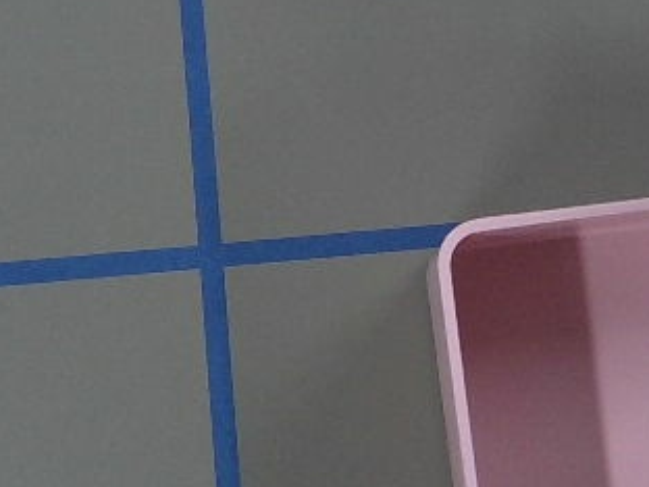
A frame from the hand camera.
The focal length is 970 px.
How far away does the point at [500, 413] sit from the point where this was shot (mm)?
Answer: 417 millimeters
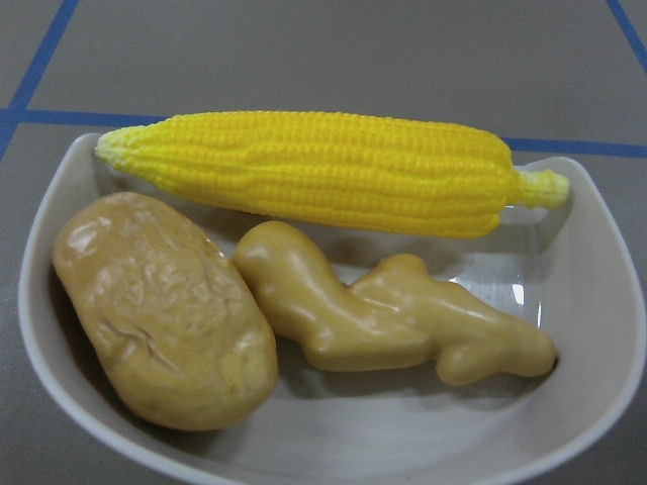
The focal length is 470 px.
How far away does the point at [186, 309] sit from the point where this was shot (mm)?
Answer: 142 millimeters
